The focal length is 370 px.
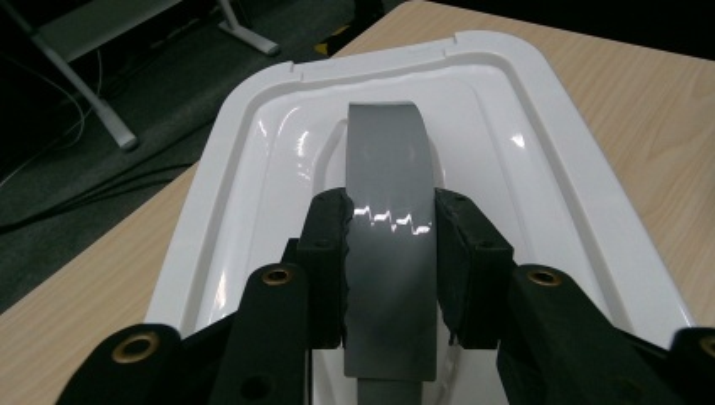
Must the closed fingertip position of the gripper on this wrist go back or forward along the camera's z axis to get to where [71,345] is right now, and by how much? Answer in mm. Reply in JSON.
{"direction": "forward", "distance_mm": 168}

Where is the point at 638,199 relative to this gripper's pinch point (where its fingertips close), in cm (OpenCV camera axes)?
(19.6, -1.0, 15.2)

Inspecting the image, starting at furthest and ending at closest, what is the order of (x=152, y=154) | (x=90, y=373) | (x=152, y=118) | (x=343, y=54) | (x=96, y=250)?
(x=152, y=118) → (x=152, y=154) → (x=343, y=54) → (x=96, y=250) → (x=90, y=373)

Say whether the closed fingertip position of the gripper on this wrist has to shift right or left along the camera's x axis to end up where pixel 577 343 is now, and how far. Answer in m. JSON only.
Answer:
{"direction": "right", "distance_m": 0.023}

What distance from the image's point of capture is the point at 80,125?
158.5 cm

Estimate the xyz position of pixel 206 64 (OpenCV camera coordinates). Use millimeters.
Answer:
(-727, -663, 1752)

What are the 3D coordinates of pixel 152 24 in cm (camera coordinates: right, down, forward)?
(-107.3, -93.3, 189.9)

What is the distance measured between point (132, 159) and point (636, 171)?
5.200 ft

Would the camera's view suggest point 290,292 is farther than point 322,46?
No

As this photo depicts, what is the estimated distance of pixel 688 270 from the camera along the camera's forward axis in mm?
231

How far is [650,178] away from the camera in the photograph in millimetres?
274

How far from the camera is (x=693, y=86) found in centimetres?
31.8

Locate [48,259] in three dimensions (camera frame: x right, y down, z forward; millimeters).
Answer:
(-1009, 183, 1182)

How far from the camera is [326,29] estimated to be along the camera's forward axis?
1740mm

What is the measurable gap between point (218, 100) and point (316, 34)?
0.563 meters

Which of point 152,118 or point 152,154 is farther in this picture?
point 152,118

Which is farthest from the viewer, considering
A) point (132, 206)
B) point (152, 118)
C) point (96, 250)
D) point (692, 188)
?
point (152, 118)

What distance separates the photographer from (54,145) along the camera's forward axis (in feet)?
5.129

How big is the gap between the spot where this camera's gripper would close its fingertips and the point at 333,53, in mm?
1576

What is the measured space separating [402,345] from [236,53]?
194.3 centimetres

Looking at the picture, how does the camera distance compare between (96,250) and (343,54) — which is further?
(343,54)

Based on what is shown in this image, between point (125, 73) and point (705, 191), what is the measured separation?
2222mm

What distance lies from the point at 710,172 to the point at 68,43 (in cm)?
194.0

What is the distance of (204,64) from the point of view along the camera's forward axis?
1.754 metres

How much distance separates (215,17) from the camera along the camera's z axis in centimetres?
200.1

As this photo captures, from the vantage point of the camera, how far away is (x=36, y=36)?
1339mm

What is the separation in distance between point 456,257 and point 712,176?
0.301m
